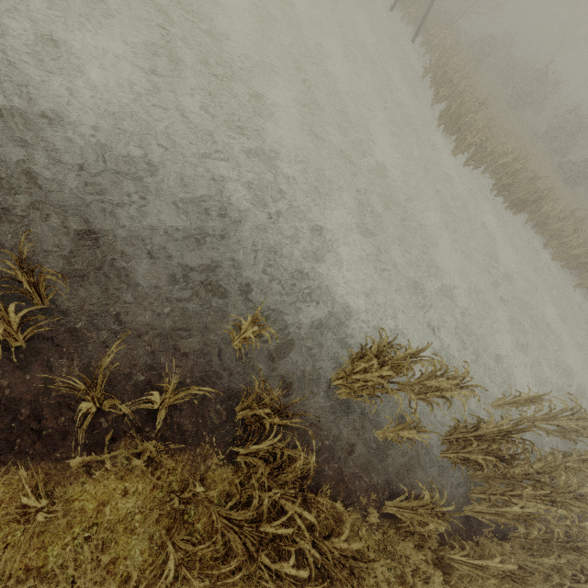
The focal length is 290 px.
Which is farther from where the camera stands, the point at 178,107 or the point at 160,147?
the point at 178,107

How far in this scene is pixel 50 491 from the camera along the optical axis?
11.4 feet

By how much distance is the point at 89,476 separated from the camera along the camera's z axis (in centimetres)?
368

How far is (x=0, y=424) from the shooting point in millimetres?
3518

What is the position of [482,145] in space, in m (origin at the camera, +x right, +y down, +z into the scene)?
(10.77, -8.46, 16.77)

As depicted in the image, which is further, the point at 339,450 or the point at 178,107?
the point at 178,107

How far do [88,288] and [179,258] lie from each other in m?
1.55

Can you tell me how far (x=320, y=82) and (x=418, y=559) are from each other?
15212 millimetres

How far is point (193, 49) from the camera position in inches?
353

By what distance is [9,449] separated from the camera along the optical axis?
3.46 m

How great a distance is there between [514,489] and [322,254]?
20.7ft

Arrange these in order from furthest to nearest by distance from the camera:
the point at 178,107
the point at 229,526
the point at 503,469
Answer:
the point at 178,107 → the point at 503,469 → the point at 229,526

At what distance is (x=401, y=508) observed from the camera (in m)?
5.12

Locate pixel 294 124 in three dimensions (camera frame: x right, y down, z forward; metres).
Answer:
(0.02, -5.68, 9.86)

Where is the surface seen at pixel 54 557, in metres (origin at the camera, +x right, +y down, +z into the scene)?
(-2.66, 2.92, 3.26)

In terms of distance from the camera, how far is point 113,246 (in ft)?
16.8

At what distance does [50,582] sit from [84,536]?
410 millimetres

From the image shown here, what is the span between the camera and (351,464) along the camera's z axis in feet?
17.8

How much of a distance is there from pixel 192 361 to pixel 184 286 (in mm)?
1412

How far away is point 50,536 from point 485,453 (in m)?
6.88

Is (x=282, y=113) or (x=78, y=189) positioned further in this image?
(x=282, y=113)

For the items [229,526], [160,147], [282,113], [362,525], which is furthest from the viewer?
[282,113]

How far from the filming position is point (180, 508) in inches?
124
